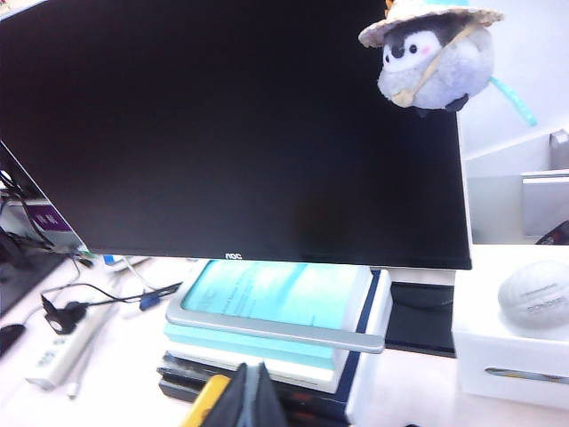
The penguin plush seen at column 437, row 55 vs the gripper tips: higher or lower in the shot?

higher

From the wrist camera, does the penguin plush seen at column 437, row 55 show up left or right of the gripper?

right

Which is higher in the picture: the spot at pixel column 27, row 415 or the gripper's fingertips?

the gripper's fingertips

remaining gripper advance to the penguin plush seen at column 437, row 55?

~15.6 centimeters

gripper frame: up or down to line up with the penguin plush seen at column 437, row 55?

up

